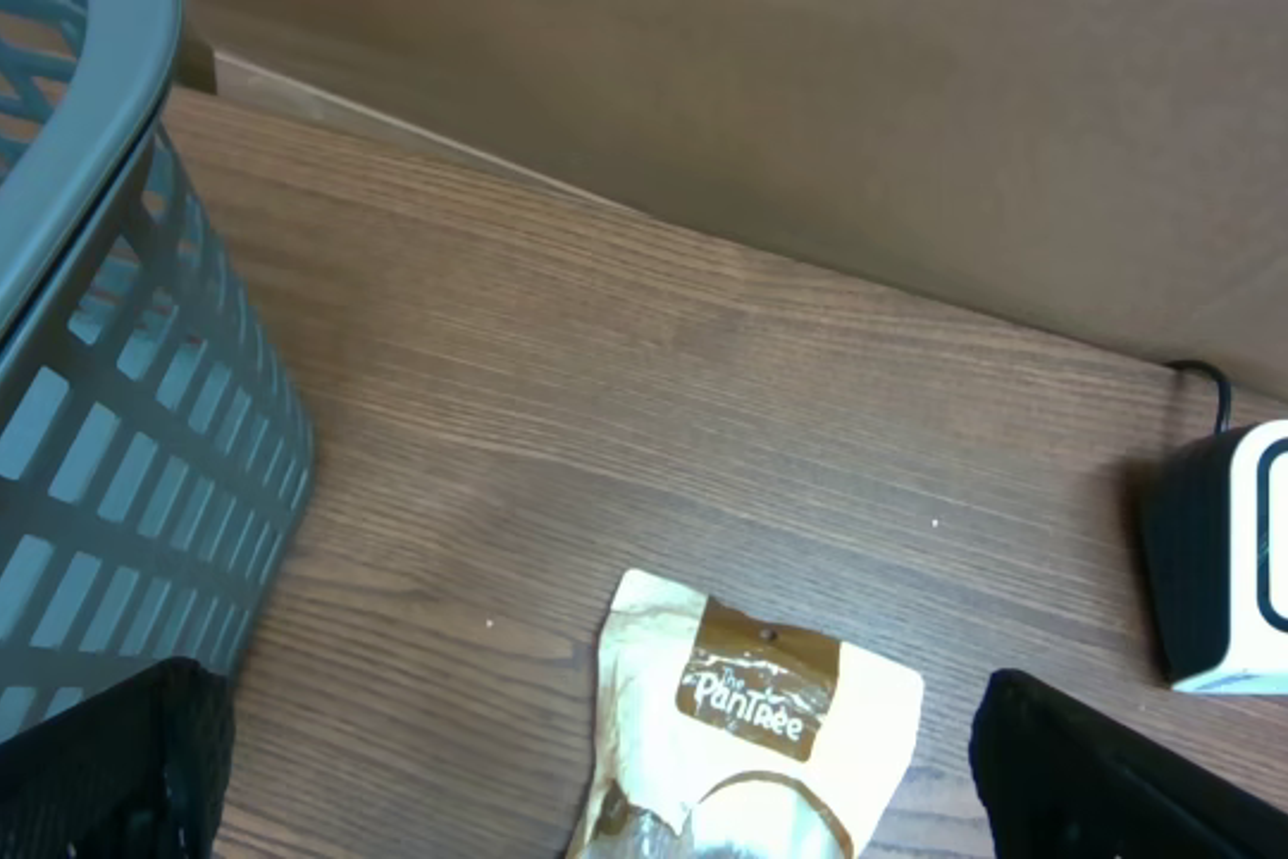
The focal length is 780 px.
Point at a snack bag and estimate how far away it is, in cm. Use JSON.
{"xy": [759, 717], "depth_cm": 35.7}
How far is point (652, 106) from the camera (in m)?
0.42
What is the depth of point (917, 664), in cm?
38.6
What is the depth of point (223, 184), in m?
0.48
